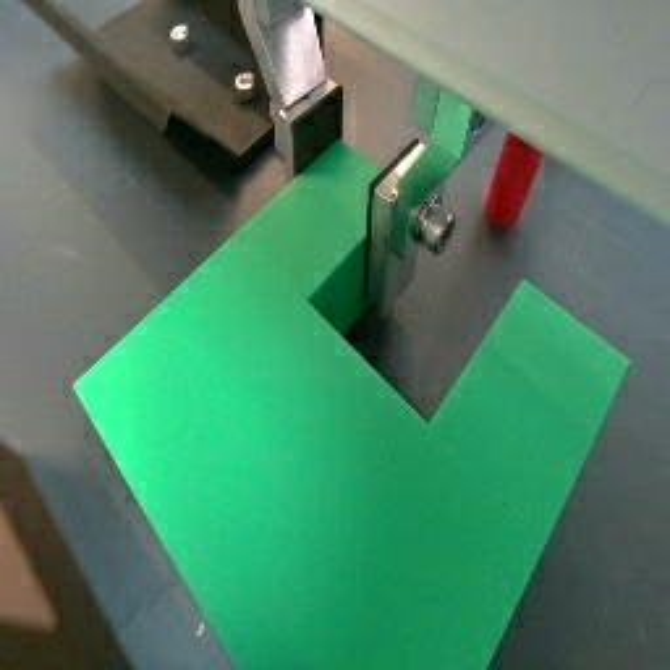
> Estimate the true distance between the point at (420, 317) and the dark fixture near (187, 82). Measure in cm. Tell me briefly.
Approximately 14.7 cm.
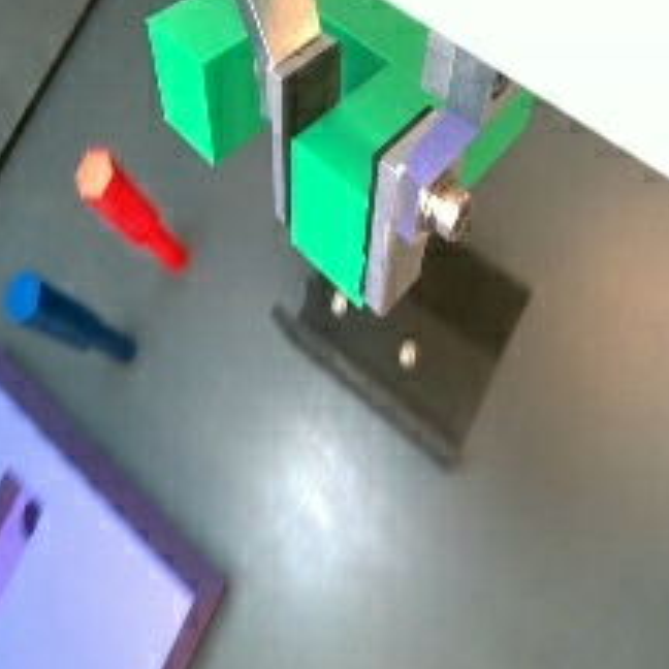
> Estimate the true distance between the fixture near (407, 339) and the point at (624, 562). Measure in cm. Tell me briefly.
Approximately 15.3 cm.
